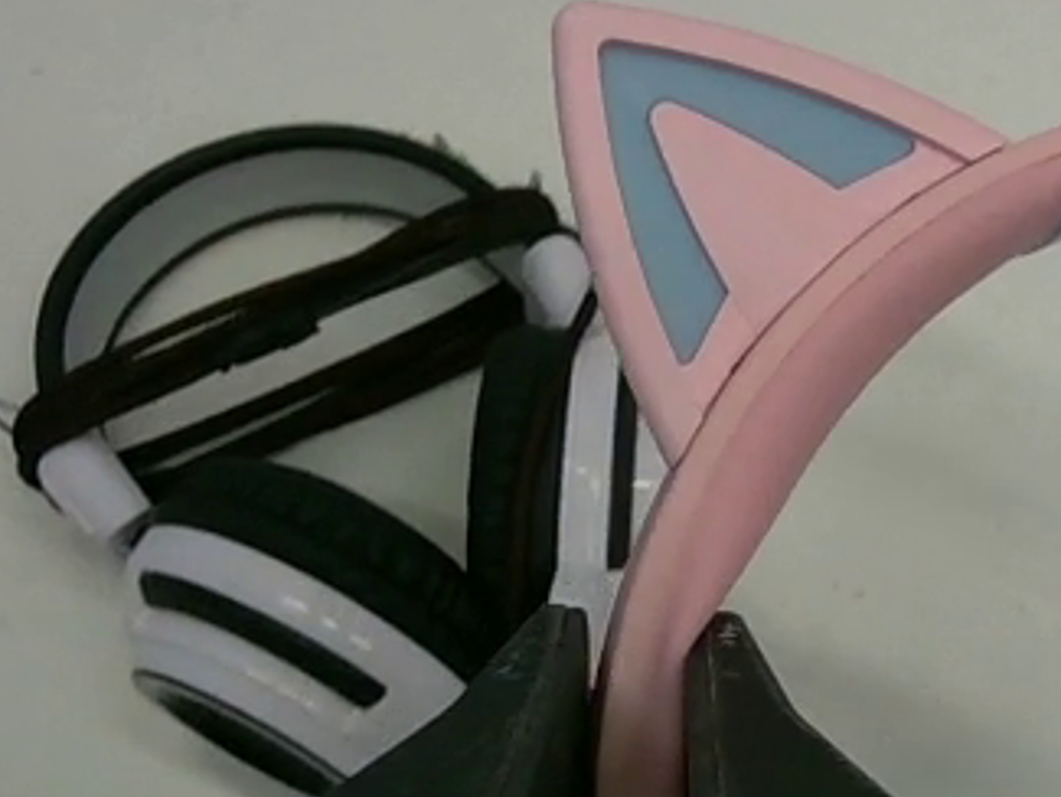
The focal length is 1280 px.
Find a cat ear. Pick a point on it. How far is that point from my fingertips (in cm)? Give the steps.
Where the fingertips would meet: pixel (634, 637), depth ≈ 14.9 cm
Cat ear: pixel (729, 155), depth ≈ 14.5 cm
Forward = object depth − fingertip depth = 14.5 − 14.9 = -0.4 cm
Right of the fingertips ≈ 1.1 cm
Down from the fingertips ≈ -5.5 cm
Distance = √(forward² + right² + down²) = √((-0.4)² + 1.1² + (-5.5)²) = 5.6 cm
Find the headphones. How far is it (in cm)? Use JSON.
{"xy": [308, 628], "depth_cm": 26.6}
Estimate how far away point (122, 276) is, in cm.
36.9
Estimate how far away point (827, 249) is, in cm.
14.4
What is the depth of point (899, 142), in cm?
14.8
